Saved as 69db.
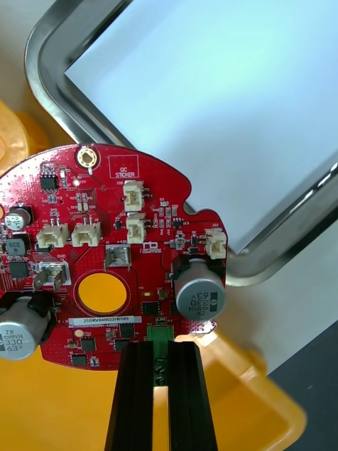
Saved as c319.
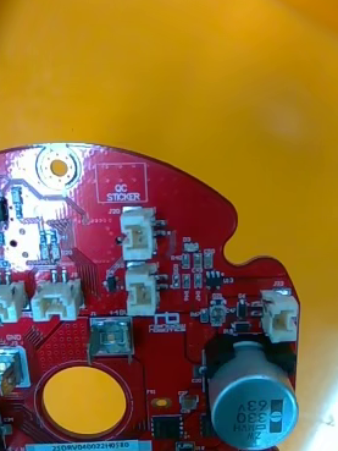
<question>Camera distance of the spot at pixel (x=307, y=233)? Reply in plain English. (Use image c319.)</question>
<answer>The camera is 19.8 cm from the spot at pixel (x=307, y=233).</answer>
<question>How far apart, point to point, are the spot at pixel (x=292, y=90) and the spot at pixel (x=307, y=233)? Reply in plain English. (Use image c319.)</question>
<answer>approx 5.7 cm</answer>
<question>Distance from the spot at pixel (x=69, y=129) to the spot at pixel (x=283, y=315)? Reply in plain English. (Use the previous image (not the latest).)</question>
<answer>It's about 26.5 cm.</answer>
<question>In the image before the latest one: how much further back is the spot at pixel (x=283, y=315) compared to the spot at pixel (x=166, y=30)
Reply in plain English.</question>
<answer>The spot at pixel (x=283, y=315) is 8.3 cm farther back.</answer>
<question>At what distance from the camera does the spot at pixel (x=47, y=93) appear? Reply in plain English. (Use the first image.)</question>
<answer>18.5 cm.</answer>
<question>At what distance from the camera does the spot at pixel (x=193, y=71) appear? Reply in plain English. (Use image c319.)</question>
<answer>I'd estimate 18.7 cm.</answer>
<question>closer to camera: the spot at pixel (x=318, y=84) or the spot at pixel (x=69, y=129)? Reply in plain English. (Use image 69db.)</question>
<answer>The spot at pixel (x=69, y=129) is nearer.</answer>
